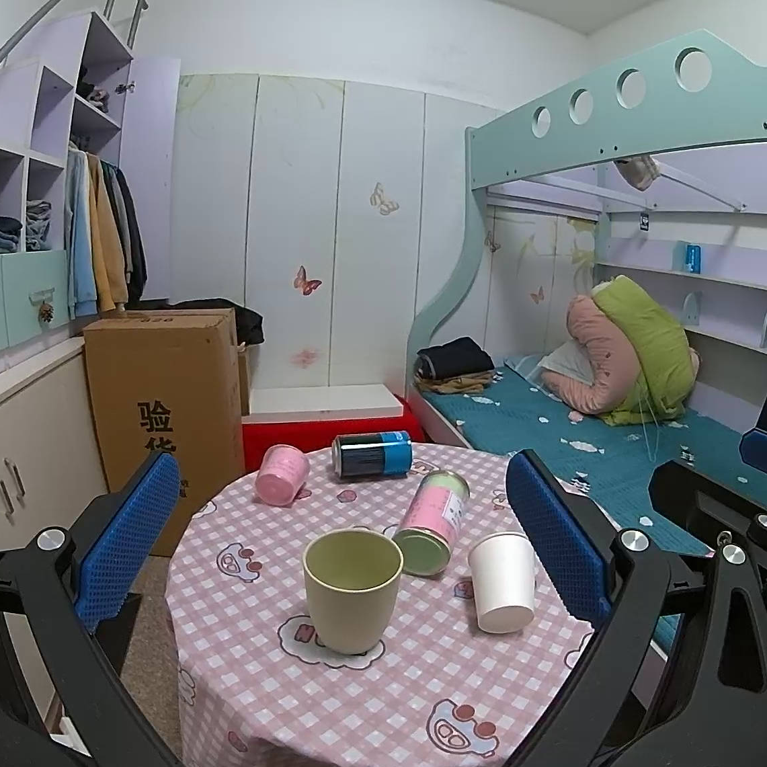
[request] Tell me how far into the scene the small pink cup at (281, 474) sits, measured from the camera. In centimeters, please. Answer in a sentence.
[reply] The small pink cup at (281, 474) appears at a camera distance of 51.3 centimeters.
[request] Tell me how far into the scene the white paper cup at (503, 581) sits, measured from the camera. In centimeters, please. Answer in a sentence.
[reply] The white paper cup at (503, 581) appears at a camera distance of 30.7 centimeters.
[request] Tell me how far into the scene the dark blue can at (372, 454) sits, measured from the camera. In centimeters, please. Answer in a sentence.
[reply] The dark blue can at (372, 454) appears at a camera distance of 57.6 centimeters.
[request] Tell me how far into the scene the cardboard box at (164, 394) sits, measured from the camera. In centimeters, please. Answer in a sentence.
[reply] The cardboard box at (164, 394) appears at a camera distance of 110.3 centimeters.
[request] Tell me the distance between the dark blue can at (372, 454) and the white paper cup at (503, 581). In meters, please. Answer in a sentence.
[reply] The direct distance between the dark blue can at (372, 454) and the white paper cup at (503, 581) works out to 0.294 meters.
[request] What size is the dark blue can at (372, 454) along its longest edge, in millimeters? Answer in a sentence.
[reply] A ruler laid along the dark blue can at (372, 454) would read about 117 millimeters.
